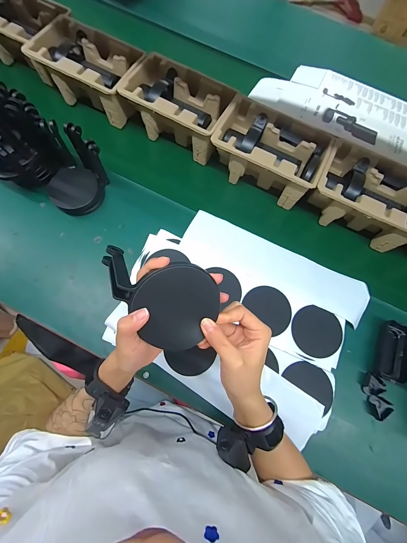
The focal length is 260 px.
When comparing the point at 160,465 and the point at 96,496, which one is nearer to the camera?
the point at 96,496

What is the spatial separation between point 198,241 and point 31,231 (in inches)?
13.55

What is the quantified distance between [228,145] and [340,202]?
0.805 ft

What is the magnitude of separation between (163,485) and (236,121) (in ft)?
2.130

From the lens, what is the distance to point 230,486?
27.5 cm

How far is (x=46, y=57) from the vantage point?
0.563 metres

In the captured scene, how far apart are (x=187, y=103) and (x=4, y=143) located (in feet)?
1.232

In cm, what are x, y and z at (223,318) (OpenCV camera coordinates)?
(2.3, 5.4, 29.4)

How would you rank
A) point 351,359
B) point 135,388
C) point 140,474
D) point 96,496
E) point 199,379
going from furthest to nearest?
point 135,388 > point 351,359 > point 199,379 > point 140,474 > point 96,496

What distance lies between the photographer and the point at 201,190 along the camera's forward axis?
0.673 meters

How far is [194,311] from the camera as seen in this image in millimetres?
286

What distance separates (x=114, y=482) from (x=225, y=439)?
128 mm

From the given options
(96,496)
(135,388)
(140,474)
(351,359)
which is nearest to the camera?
(96,496)

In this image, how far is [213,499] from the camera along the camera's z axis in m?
0.256

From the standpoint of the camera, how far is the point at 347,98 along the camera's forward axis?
60.9cm

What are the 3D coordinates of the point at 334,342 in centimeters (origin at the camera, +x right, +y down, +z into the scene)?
(24.2, 13.1, 47.9)

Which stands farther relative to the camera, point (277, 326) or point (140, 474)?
point (277, 326)

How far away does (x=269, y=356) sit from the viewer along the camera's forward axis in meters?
0.475

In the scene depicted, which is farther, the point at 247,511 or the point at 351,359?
the point at 351,359

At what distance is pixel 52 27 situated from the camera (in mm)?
581

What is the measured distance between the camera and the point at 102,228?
545 mm

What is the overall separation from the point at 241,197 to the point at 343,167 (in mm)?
225

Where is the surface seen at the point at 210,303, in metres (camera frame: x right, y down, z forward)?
(0.008, 0.035, 0.288)
